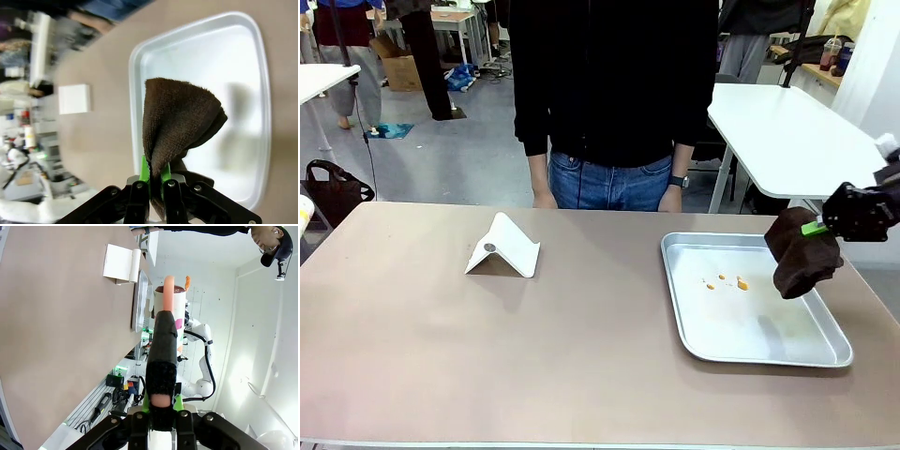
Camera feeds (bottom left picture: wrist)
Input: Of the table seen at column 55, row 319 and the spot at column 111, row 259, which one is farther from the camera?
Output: the spot at column 111, row 259
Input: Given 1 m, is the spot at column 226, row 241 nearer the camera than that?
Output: no
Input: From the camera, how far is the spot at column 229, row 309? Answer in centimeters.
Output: 367.9 cm
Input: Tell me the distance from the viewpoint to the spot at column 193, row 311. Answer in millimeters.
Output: 3886 mm
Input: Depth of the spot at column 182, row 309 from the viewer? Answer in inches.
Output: 8.5 in
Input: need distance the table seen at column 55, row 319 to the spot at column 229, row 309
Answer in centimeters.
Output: 405.1 cm
